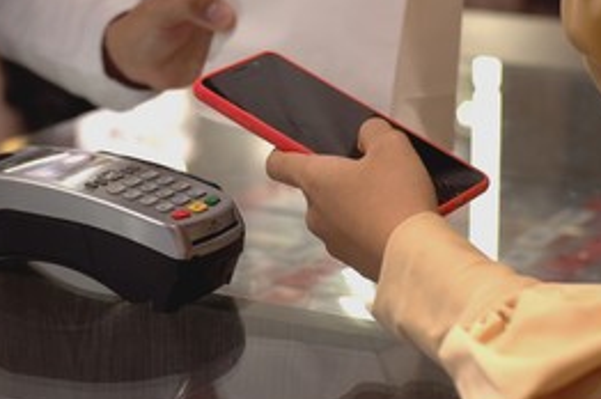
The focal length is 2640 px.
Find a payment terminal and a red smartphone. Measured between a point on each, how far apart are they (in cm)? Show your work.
Payment terminal: at (81, 223), depth ≈ 136.7 cm
Red smartphone: at (319, 120), depth ≈ 137.3 cm
Difference across the image ≈ 13.5 cm
Depth difference = 137.3 - 136.7 = 0.6 cm
Straight-line distance = √(difference across the image² + depth difference²) = √(13.5² + 0.6²) = 13.5 cm
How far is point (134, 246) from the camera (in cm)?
134.8
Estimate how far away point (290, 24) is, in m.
1.518
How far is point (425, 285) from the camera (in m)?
1.199
